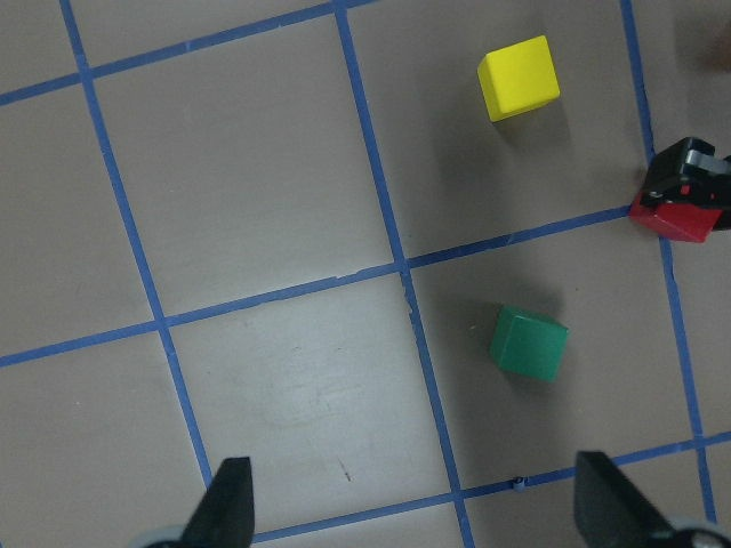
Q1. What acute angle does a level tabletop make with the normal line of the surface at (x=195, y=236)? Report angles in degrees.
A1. 90 deg.

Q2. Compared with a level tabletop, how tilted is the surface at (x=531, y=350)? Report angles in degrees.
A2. 4 deg.

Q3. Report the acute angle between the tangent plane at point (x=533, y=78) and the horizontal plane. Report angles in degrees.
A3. 2 deg.

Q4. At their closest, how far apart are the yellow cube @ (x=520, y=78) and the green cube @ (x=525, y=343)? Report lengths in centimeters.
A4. 16.1 cm.

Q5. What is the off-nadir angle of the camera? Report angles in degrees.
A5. 8 deg.

